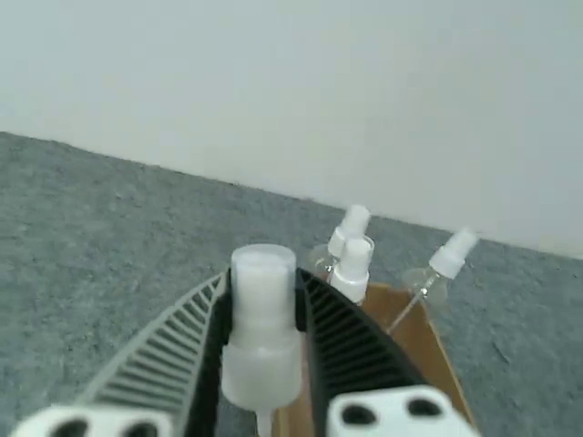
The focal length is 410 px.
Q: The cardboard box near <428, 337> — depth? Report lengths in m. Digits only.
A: 0.401
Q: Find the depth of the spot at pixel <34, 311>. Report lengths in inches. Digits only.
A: 14.0
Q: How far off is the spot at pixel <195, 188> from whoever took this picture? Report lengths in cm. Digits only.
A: 56.2
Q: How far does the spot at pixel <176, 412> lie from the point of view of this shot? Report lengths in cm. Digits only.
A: 7.7
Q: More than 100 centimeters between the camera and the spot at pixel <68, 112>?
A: no
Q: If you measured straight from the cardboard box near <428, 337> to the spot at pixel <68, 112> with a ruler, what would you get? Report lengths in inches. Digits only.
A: 20.6
